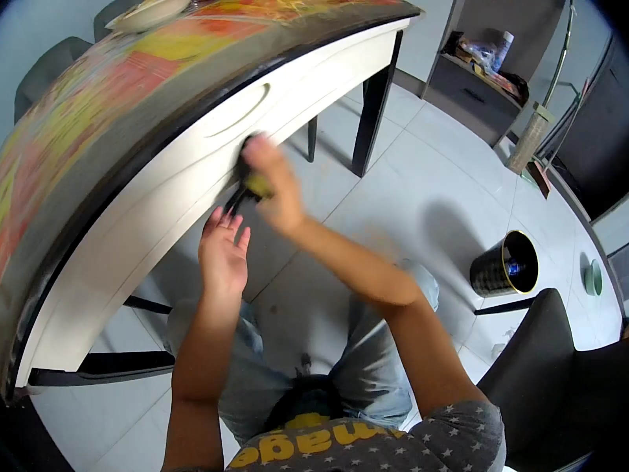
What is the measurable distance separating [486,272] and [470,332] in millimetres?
263

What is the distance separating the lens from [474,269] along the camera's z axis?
2.869 feet

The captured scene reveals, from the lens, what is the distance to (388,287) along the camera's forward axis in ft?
1.064

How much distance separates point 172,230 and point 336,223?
30.36 inches

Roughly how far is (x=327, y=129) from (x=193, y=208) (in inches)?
43.33

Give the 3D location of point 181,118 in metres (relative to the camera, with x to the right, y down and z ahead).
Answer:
(-0.105, -0.093, 0.154)

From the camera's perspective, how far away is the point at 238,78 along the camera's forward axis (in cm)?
17.1

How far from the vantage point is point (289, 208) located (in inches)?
13.45

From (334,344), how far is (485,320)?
676 mm

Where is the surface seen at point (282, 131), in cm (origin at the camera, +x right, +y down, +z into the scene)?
(-4.7, -15.9, 34.0)

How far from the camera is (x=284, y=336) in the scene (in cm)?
81.0

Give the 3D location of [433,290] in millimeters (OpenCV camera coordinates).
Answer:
(226, 105, 409)

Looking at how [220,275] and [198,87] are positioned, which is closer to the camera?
[198,87]

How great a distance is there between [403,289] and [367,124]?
2.163 ft

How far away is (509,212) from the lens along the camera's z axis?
1.041 metres

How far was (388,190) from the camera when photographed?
1029 millimetres

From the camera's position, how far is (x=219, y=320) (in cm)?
28.9

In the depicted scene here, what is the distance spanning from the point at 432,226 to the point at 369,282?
0.800 metres

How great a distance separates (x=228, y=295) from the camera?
0.970 feet
